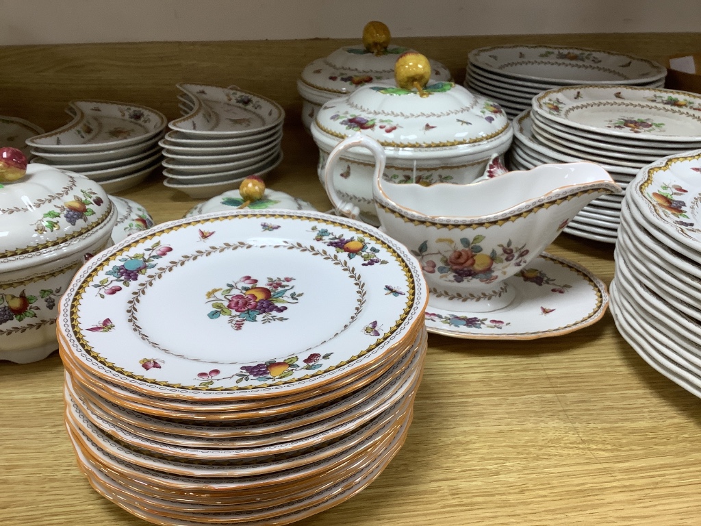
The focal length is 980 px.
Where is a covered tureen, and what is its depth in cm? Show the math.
Position in the image: (411, 132)
Edges: (317, 144), (507, 120)
Apparent size = sqrt((507 - 317)**2 + (144 - 120)**2) = 192 px
Real size ~ 22.0 cm
Distance from the camera = focal length * real size / apparent size = 980 * 22.0 / 192 = 112.3 cm
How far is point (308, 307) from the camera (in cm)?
88.1
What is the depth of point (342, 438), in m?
0.794
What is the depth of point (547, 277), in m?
1.097
